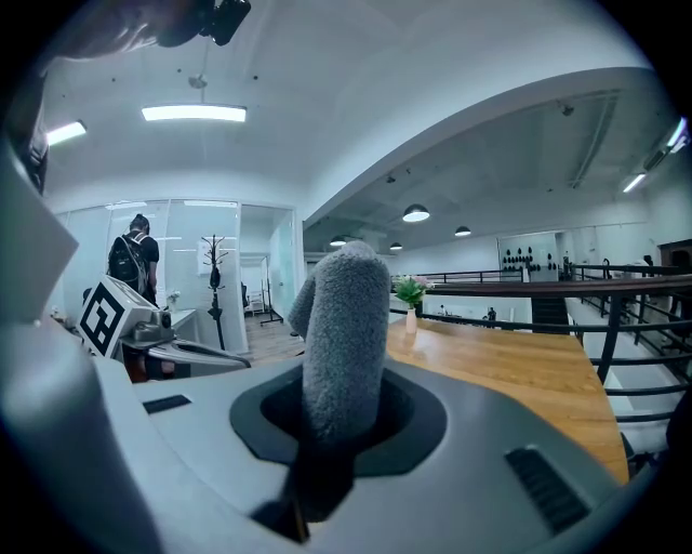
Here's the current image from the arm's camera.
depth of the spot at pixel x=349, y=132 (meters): 1.77
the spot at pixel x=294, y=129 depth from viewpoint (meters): 2.08
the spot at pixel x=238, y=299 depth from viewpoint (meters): 2.25
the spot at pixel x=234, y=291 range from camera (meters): 2.20
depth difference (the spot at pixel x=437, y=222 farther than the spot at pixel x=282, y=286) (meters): 1.51
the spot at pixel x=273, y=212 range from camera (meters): 2.74
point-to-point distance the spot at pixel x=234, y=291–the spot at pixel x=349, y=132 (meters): 2.82
